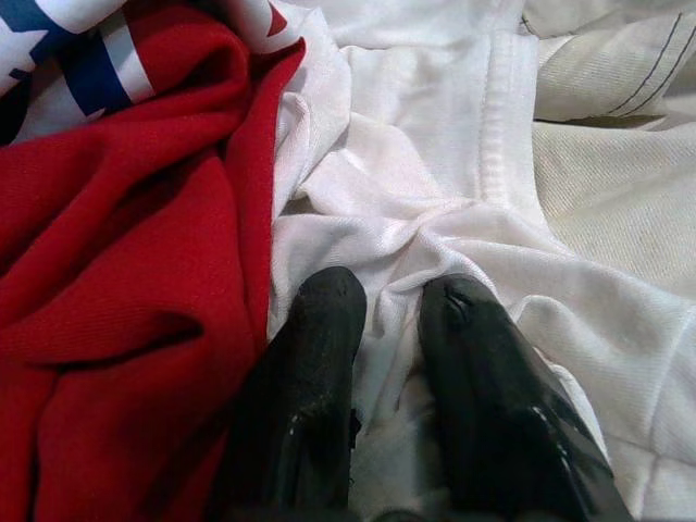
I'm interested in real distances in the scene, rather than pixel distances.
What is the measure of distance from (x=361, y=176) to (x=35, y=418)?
86 millimetres

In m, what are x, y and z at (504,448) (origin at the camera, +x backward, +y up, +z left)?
(-0.062, -0.026, -0.022)

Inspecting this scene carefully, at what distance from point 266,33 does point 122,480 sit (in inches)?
3.55

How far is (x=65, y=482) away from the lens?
68 mm

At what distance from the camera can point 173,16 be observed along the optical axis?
86 mm

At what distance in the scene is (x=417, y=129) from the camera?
0.133m

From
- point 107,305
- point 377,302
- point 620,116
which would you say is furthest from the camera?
point 620,116

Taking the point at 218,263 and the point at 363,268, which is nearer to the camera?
the point at 218,263

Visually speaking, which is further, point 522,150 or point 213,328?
point 522,150

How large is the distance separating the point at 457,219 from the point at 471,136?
1.28 inches

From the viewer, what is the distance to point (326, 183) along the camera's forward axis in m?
0.115

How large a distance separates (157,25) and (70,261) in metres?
0.047

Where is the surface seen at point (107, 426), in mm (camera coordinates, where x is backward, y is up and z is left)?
(-70, -26, 38)

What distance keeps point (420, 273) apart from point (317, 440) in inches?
2.03

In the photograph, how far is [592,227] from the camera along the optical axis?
0.119 metres

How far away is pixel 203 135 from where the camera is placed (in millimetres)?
92

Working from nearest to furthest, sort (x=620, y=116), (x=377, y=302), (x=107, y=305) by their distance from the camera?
1. (x=107, y=305)
2. (x=377, y=302)
3. (x=620, y=116)

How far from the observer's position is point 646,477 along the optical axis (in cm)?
7.5

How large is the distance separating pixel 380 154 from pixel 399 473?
83 mm

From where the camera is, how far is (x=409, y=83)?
14.1 cm

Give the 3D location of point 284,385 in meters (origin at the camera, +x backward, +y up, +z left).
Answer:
(-0.063, -0.017, 0.009)

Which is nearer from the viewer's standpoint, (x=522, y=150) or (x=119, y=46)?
(x=119, y=46)

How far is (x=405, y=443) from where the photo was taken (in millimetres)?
83
